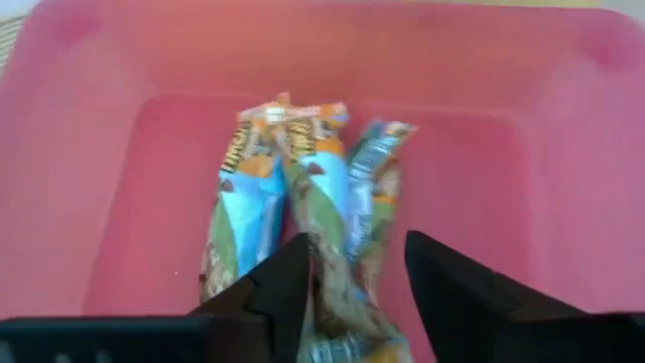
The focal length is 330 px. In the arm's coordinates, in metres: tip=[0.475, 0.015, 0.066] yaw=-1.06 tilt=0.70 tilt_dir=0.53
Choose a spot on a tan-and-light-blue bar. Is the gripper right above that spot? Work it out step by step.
Tan-and-light-blue bar: pixel (334, 282)
Spot straight below the gripper: (353, 248)
Error right in the picture ≈ -0.006 m
Error up in the picture ≈ -0.014 m
Picture right, in the arm's axes = (cos(yaw), sin(yaw)) = (cos(-1.06), sin(-1.06)) = (0.489, -0.872)
Picture up, in the arm's axes = (-sin(yaw), cos(yaw)) = (0.872, 0.489)
Move = error right × picture right + error up × picture up = -0.006 × (0.489, -0.872) + (-0.014) × (0.872, 0.489) = (-0.015, -0.002) m
Target = tip + move = (0.475, 0.015) + (-0.015, -0.002) = (0.460, 0.013) m
Distance to move = √((-0.015)² + (-0.002)²) = 0.015 m
Lined up (within 0.02 m)? 0.015 < 0.02, so yes
